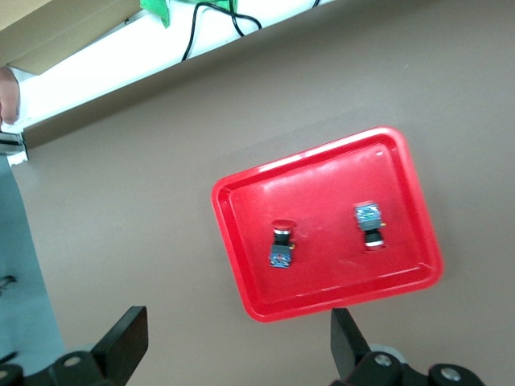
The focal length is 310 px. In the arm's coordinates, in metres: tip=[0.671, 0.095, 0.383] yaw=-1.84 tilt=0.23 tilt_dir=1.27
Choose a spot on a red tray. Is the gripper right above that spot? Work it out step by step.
Red tray: pixel (314, 188)
Going straight down, the gripper lands at: (305, 213)
Gap right in the picture ≈ 0.015 m
Gap up in the picture ≈ 0.044 m
Picture right, in the arm's axes = (cos(yaw), sin(yaw)) = (cos(-1.84), sin(-1.84)) = (-0.266, -0.964)
Picture up, in the arm's axes = (-sin(yaw), cos(yaw)) = (0.964, -0.266)
Move = gap right · picture right + gap up · picture up = 0.015 · (-0.266, -0.964) + 0.044 · (0.964, -0.266) = (0.038, -0.026) m
Goal = tip + move = (0.671, 0.095) + (0.038, -0.026) = (0.709, 0.069) m
Length of the move = √(0.038² + (-0.026)²) = 0.046 m
Lined up (within 0.02 m)? 0.046 ≥ 0.02, so no
